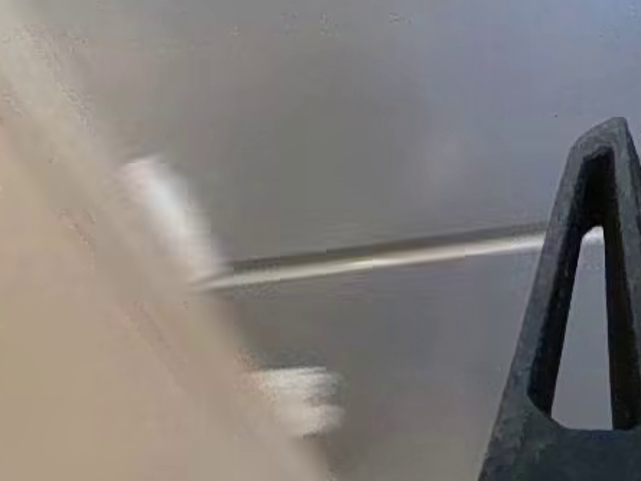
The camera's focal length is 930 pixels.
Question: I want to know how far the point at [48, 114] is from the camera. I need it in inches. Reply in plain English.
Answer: Maybe 23.5 inches.

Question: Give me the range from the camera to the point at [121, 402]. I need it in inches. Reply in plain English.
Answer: Depth: 34.5 inches.

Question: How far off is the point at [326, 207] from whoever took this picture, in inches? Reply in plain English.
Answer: It's 20.3 inches away.

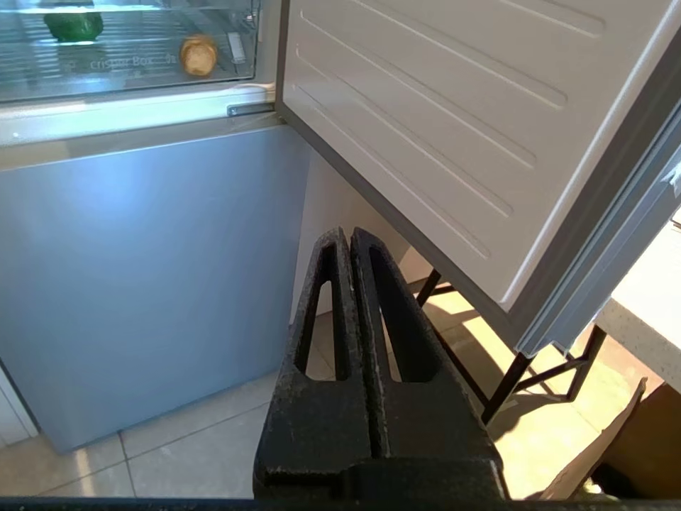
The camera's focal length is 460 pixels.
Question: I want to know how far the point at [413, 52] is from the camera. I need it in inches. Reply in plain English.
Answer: Maybe 19.3 inches.

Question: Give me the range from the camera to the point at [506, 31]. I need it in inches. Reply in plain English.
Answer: Depth: 15.6 inches.

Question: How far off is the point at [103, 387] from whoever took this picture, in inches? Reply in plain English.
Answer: It's 39.7 inches away.

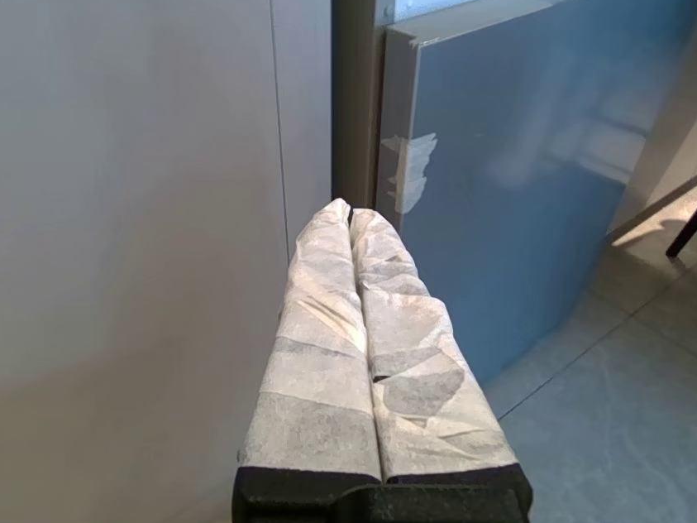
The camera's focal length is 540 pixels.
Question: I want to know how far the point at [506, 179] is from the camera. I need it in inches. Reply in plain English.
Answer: Maybe 29.9 inches.

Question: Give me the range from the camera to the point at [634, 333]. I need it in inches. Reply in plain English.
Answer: Depth: 52.8 inches.

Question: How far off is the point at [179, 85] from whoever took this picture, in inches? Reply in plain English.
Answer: It's 18.5 inches away.

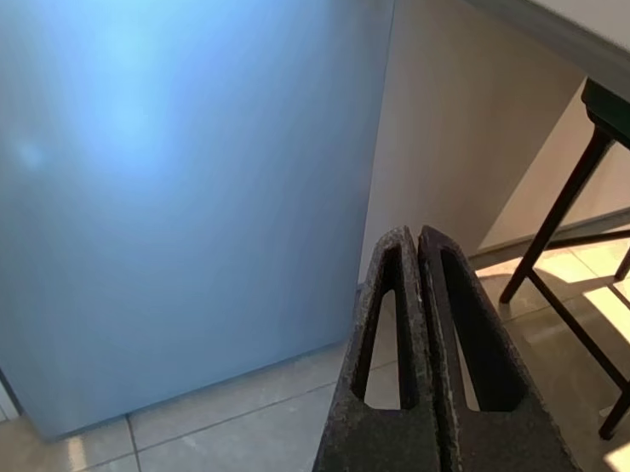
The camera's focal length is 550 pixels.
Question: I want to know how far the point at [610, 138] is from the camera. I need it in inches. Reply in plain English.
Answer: Maybe 40.3 inches.

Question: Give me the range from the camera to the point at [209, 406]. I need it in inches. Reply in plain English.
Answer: Depth: 44.2 inches.

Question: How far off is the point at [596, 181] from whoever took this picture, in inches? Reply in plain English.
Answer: It's 55.9 inches away.

